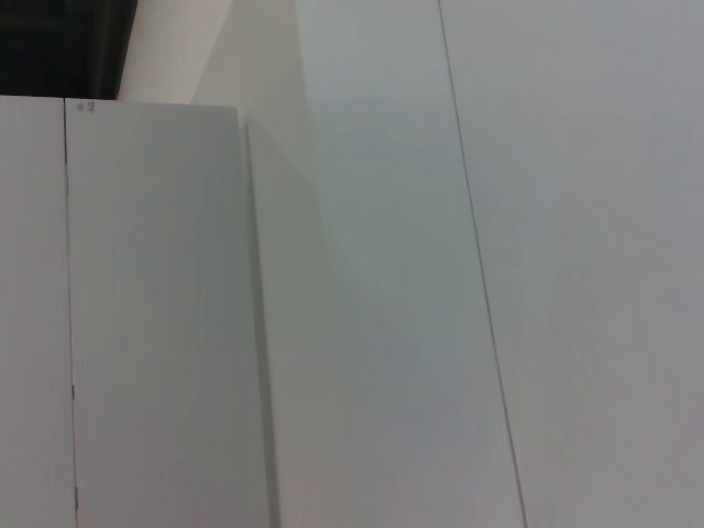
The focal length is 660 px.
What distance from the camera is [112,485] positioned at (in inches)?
52.61

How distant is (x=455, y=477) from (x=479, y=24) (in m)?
0.489

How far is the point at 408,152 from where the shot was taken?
0.821 meters

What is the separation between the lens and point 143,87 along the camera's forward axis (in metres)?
2.896

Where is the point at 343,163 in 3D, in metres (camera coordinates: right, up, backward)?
(-0.024, 0.154, -0.983)

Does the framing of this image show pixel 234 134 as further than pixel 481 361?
Yes

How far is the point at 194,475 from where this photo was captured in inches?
54.50

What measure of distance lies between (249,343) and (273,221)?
0.280 m

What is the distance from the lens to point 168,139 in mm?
1533

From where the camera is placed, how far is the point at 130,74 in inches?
128.28

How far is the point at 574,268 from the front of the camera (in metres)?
0.578

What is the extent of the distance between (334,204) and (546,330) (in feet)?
1.572

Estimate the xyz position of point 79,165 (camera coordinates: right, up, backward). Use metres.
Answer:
(-0.609, 0.221, -1.461)

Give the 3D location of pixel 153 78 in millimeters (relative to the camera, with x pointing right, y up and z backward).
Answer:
(-822, 752, -2677)

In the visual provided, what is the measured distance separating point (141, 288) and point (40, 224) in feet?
0.797

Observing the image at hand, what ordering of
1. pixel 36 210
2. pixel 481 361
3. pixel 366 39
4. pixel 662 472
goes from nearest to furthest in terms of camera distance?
pixel 662 472
pixel 481 361
pixel 366 39
pixel 36 210

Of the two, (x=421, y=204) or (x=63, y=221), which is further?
(x=63, y=221)

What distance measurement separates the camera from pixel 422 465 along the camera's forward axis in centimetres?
81.6

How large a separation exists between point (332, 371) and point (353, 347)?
0.166 meters

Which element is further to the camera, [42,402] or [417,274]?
[42,402]

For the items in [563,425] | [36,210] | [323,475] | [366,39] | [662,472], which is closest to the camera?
[662,472]

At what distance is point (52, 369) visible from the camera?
1.352 meters

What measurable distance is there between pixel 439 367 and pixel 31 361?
3.092 ft
